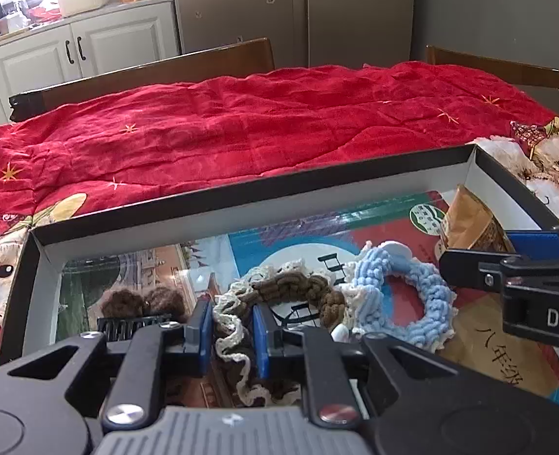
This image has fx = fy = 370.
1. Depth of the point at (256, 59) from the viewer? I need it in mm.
550 millimetres
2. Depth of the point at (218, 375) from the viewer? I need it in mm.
153 millimetres
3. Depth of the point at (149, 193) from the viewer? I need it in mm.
257 millimetres
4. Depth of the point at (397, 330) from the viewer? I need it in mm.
161 millimetres
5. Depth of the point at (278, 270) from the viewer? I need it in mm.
182 millimetres
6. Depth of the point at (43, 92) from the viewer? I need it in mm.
482 millimetres
